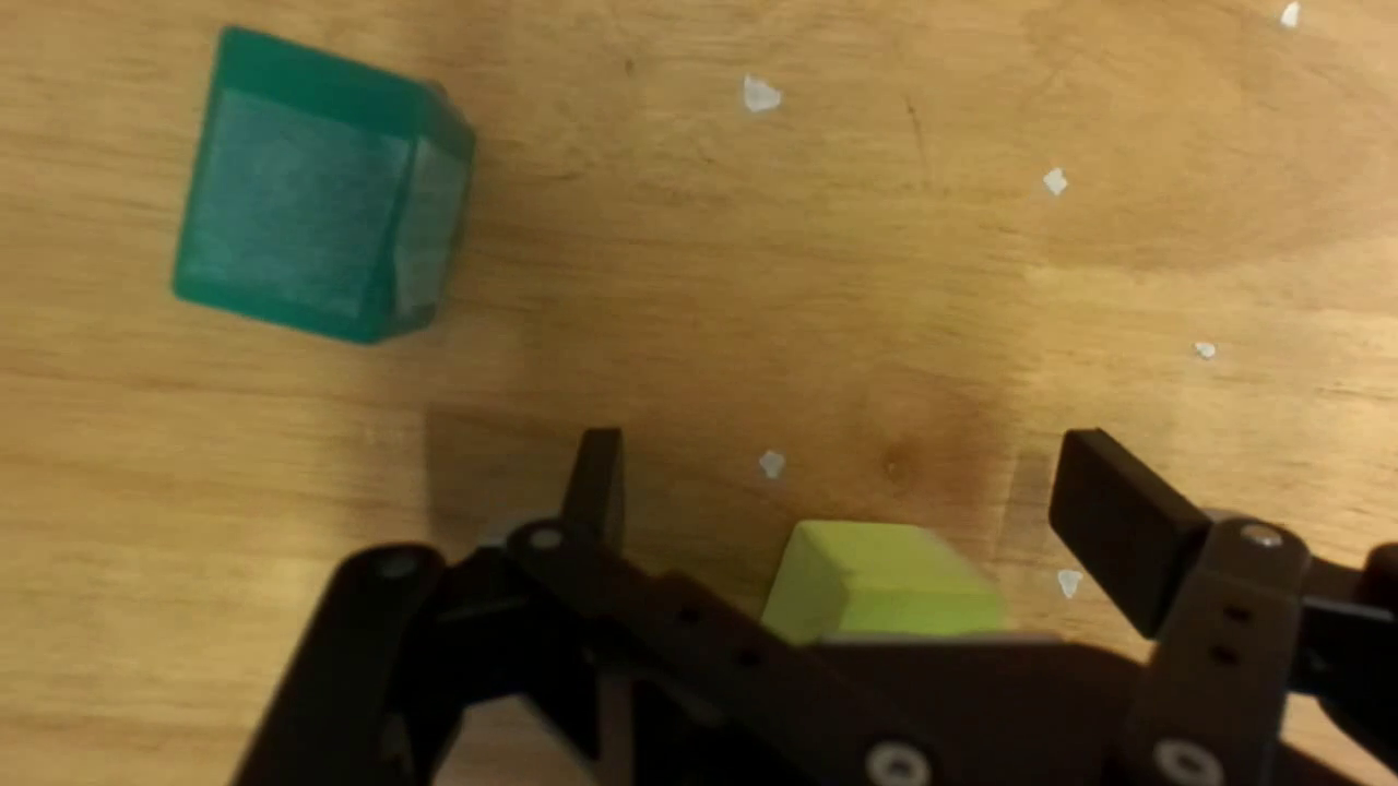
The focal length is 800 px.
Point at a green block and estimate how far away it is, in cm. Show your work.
Location: (312, 197)
Opposite edges: (195, 159), (461, 229)
Apparent span = sqrt((461 - 195)^2 + (229 - 159)^2) = 275 px
Real span: about 4.3 cm
Depth = focal length * real span / apparent span = 800 * 4.3 / 275 = 12.5 cm
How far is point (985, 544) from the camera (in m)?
0.176
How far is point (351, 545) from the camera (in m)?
0.160
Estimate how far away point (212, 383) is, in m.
0.152
